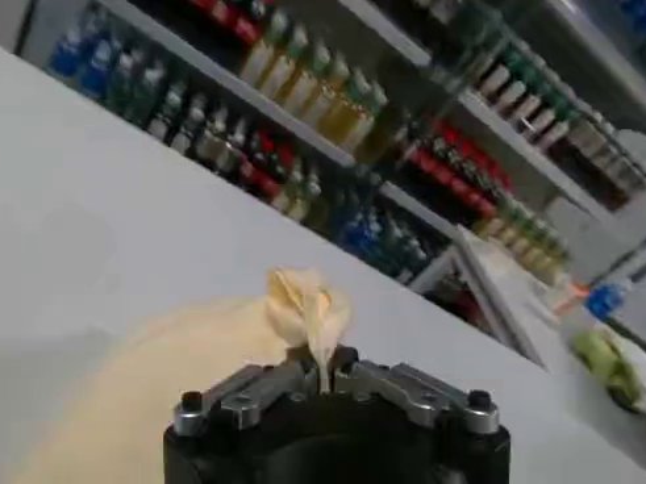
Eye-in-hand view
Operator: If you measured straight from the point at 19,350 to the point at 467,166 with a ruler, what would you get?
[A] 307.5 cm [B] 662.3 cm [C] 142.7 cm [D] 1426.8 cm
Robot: C
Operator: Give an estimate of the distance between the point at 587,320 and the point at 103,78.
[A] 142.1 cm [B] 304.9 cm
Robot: A
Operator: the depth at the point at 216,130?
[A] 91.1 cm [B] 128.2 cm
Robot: B
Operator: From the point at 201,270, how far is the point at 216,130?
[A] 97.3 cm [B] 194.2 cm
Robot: A
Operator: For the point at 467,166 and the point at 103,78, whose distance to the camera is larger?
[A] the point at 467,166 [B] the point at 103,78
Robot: A
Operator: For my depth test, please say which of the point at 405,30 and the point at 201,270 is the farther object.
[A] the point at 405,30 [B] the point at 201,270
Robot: A
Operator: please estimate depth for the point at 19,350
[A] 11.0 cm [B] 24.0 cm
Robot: B
